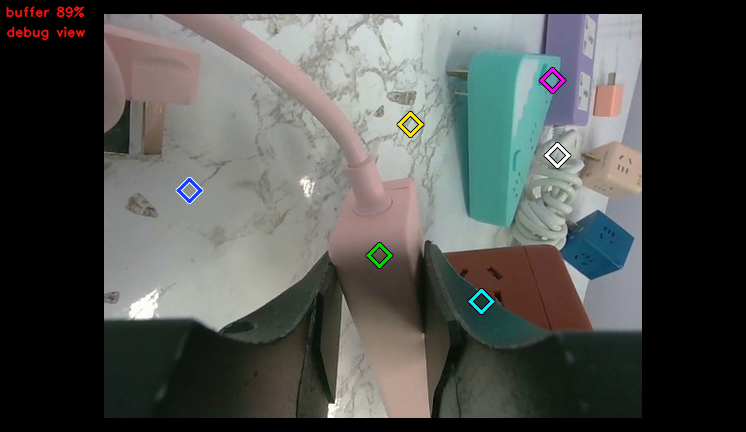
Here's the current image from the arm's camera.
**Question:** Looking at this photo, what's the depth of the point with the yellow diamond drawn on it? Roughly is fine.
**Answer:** 23 cm

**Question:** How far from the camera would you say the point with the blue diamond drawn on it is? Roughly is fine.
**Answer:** 14 cm

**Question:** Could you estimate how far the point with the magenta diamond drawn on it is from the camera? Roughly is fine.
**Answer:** 29 cm

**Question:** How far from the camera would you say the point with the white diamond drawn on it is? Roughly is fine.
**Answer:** 35 cm

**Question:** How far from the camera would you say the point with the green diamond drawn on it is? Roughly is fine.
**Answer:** 12 cm

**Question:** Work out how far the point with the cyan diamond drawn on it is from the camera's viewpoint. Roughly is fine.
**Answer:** 9 cm

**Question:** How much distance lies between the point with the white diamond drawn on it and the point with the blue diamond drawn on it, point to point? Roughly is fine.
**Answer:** 33 cm

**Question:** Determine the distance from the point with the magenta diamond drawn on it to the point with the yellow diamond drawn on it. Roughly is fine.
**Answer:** 15 cm

